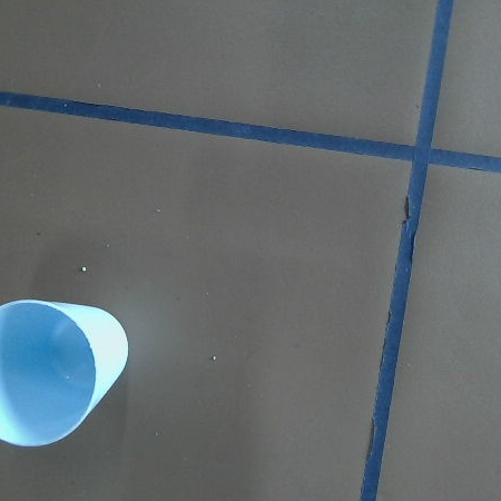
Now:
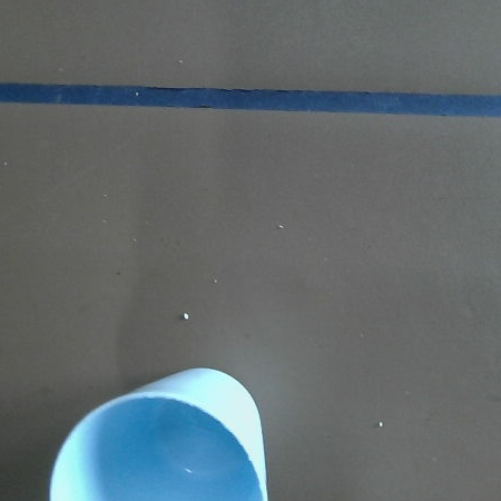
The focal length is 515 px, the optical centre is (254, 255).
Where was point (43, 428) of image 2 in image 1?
out of view
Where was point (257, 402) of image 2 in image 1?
[128, 335]
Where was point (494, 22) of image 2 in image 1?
[318, 82]
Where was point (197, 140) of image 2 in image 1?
[105, 143]
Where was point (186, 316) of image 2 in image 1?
[84, 269]
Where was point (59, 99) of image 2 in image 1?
[8, 102]
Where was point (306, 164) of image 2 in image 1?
[181, 167]
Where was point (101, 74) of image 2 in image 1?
[41, 87]
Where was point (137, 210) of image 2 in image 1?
[57, 189]
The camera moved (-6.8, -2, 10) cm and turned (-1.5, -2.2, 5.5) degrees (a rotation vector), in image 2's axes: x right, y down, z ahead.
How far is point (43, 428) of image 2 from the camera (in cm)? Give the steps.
In image 1: out of view, so can't triangulate
Estimated depth ≈ 26.8 cm
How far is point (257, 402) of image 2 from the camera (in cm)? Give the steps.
In image 1: (128, 335)
Lens distortion: small
With the camera's turn undone = (128, 335) rotated by (1.5, 2.2, -5.5) degrees = (157, 331)
Disparity in x = 157 − 257 = -100 px
Pixels from centre = 157 − 254 = -97 px
Depth = (focal length × move right − pixels from centre × move ahead) ÷ disparity = (515 × (-6.8) − (-97) × 10) ÷ (-100) = (-3502 − (-970)) ÷ (-100) = -2532 ÷ (-100) = 25.3 cm
